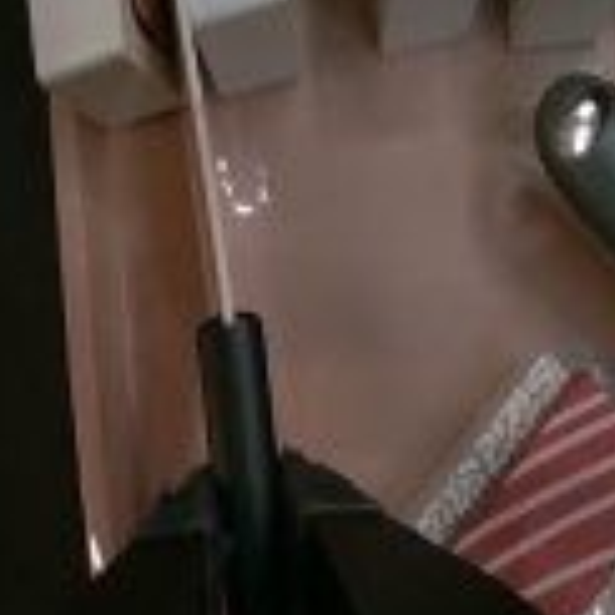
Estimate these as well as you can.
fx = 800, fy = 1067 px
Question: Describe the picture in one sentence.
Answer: A black gripper holds a thin item with a black handle over a pinkish tray containing pale blocks, a shiny dark rounded object and a red and silver item.

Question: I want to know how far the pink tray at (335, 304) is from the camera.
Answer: I'd estimate 19.4cm.

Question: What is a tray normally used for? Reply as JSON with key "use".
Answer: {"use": "holding or carrying items"}

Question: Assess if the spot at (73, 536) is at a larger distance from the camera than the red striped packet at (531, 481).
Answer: yes

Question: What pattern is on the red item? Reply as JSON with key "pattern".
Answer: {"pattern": "light diagonal stripes"}

